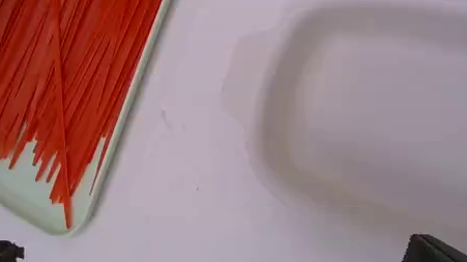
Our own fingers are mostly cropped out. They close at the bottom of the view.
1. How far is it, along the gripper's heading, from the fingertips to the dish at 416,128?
164 millimeters.
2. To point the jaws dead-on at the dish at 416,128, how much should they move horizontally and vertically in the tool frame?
Right 134 millimeters, down 52 millimeters.
